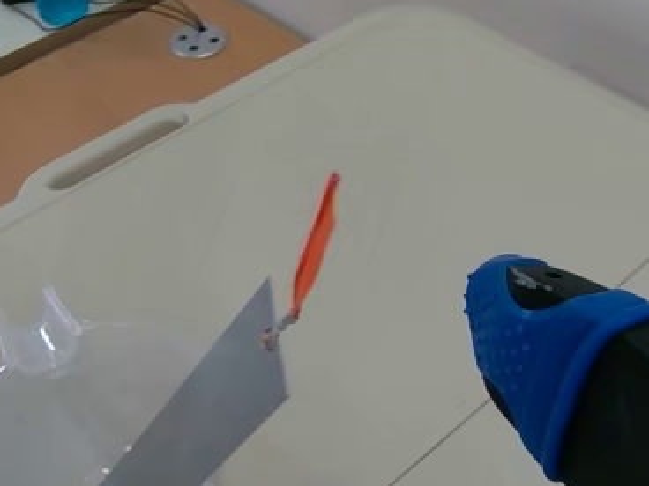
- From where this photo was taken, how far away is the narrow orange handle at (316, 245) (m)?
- Roughly 0.381m.
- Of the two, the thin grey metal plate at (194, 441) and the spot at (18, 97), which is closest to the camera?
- The thin grey metal plate at (194, 441) is closest.
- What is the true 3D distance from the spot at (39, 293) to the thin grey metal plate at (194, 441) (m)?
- Roughly 0.185m in a straight line.
